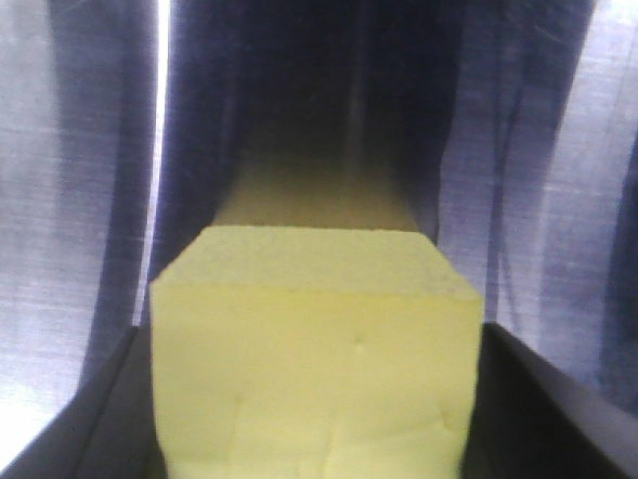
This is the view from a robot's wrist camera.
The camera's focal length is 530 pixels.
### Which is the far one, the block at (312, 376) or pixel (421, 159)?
pixel (421, 159)

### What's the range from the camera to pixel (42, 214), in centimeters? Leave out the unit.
13.0

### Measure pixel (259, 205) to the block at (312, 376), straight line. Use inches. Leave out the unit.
2.4

